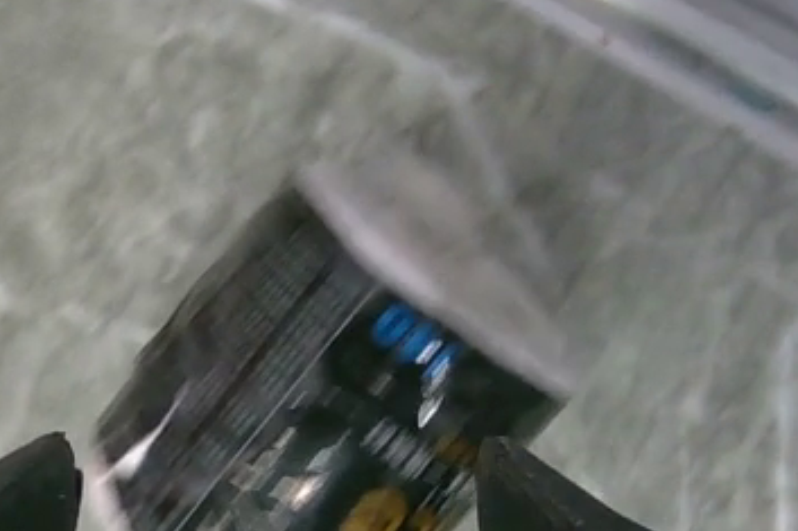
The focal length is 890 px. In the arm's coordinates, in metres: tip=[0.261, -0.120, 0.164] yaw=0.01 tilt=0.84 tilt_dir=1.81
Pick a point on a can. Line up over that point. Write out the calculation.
Can: at (290, 439)
Spot straight below the gripper: (346, 414)
Error right in the picture ≈ -0.013 m
Error up in the picture ≈ -0.006 m
Picture right, in the arm's axes = (cos(yaw), sin(yaw)) = (cos(0.01), sin(0.01)) = (1.000, 0.010)
Picture up, in the arm's axes = (-sin(yaw), cos(yaw)) = (-0.010, 1.000)
Move = error right · picture right + error up · picture up = -0.013 · (1.000, 0.010) + (-0.006) · (-0.010, 1.000) = (-0.013, -0.006) m
New position = tip + move = (0.261, -0.120) + (-0.013, -0.006) = (0.248, -0.126) m
Distance to move = √((-0.013)² + (-0.006)²) = 0.014 m
Lined up before the move (within 0.02 m)? 0.014 < 0.02, so yes
